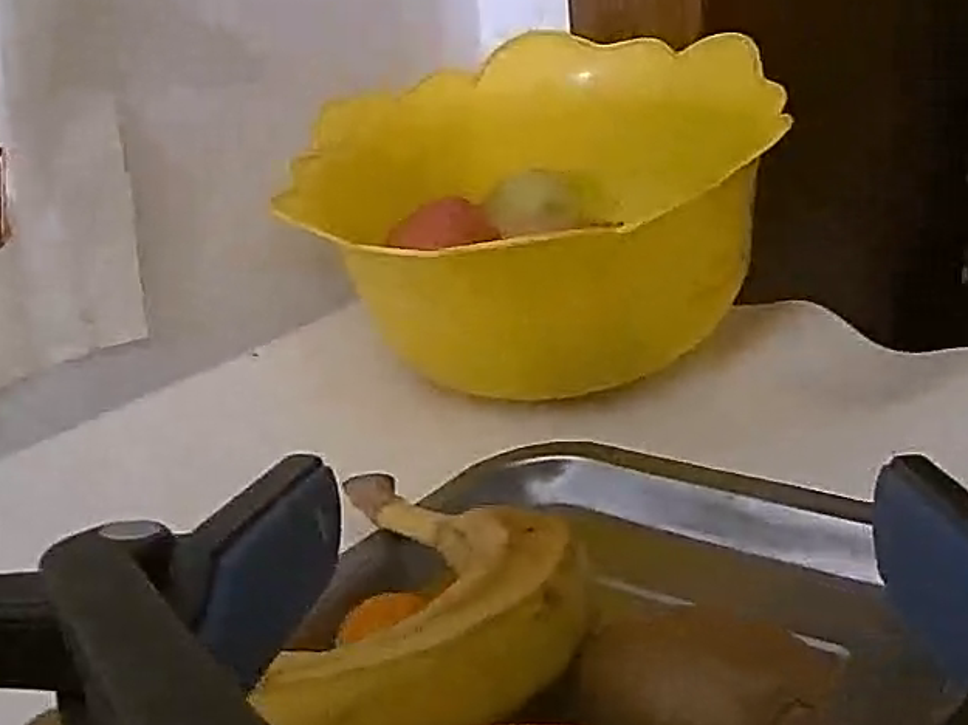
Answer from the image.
From the camera's spot, on which side of the kiwi should I tell someone to look for the banana, right or left?
left
Which way, left or right in the camera's view, would the banana move if kicked on the side turned away from the kiwi?
right
